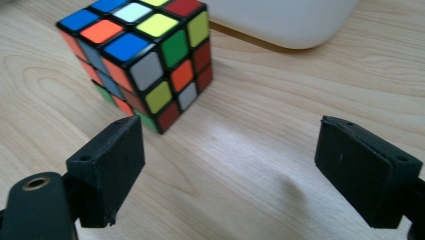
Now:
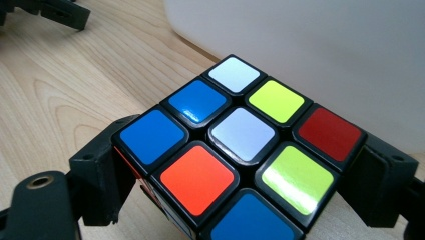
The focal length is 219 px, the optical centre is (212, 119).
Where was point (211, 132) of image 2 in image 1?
[112, 12]
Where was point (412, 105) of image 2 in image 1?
out of view
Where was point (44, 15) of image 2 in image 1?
out of view
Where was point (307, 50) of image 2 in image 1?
out of view
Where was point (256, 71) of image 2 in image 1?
out of view
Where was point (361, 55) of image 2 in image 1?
out of view
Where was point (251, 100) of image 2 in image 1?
out of view
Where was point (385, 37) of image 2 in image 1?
out of view
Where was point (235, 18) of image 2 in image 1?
out of view
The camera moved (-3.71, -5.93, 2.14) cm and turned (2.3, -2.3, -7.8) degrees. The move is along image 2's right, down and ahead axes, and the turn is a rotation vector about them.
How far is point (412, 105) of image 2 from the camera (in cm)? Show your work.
Match in image 1: out of view, so can't triangulate
Depth by eye ≈ 10.2 cm
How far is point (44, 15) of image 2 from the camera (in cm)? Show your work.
Match in image 1: out of view, so can't triangulate
Depth by eye ≈ 20.9 cm
